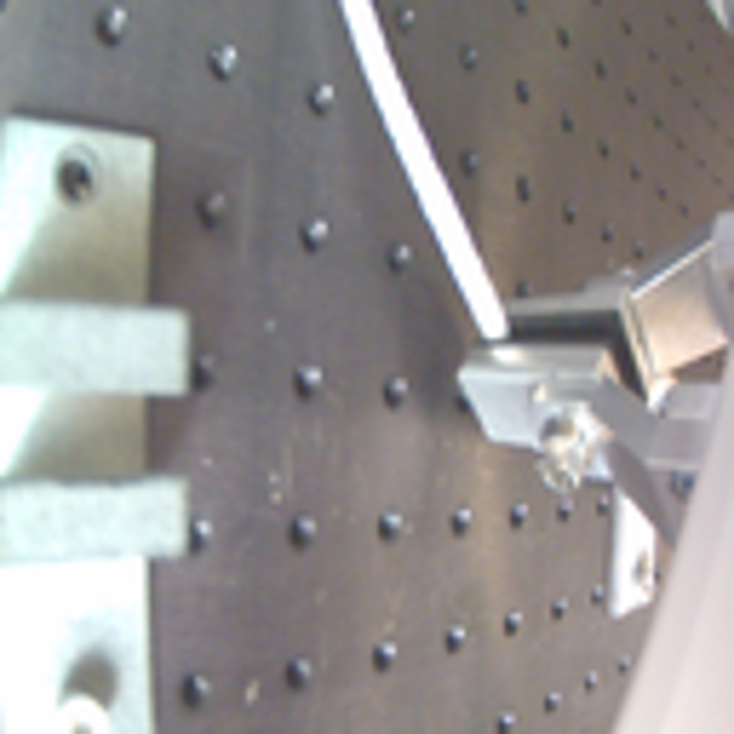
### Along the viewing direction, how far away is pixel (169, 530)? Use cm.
10.8 cm

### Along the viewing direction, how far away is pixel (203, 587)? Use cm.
11.5 cm

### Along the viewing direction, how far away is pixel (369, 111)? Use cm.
14.2 cm

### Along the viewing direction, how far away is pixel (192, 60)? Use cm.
11.5 cm

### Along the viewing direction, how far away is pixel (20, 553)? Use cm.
9.1 cm

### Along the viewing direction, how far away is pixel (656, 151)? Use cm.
23.8 cm

